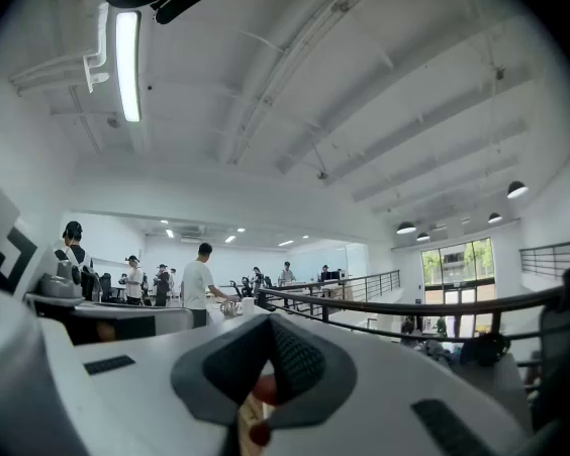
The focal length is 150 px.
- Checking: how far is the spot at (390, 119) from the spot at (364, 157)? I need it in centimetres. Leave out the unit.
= 105
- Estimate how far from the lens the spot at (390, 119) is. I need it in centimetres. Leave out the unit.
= 220
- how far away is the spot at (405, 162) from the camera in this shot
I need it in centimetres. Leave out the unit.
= 323
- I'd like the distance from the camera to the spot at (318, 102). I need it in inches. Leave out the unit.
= 77
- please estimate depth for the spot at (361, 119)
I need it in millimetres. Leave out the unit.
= 2279
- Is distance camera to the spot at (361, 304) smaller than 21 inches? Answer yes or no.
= No.
